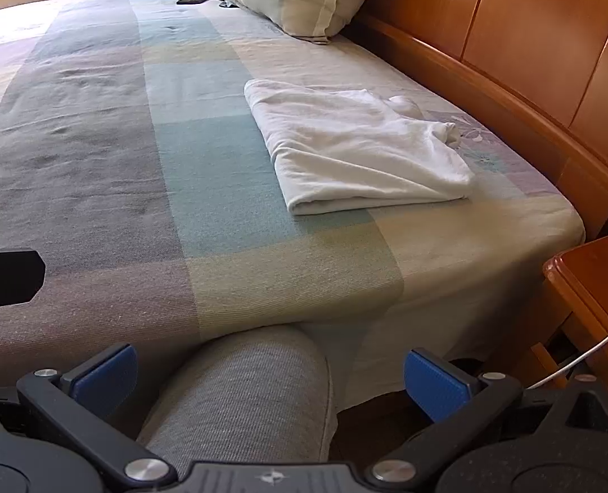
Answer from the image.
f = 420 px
From this vantage point, how far off is the point at 147,158? Reply in plain English.
=> 41.6 cm from the camera.
Could you estimate how far the point at 273,35 is from the camera? Reply in plain English.
=> It's 83.2 cm away.
What is the depth value of the point at 137,262? Reply in plain English.
=> Approximately 31.0 cm.
Which of the point at 217,197 and the point at 179,288 is at the greater distance from the camera? Reply in plain English.
=> The point at 217,197 is the farther one.
Please tell me the depth of the point at 130,114 as seen from the camera. Reply in plain English.
=> It's about 48.2 cm away.
Are the camera and the point at 467,17 more than 100 cm apart? Write 1 for yes and 0 for no.
=> 0
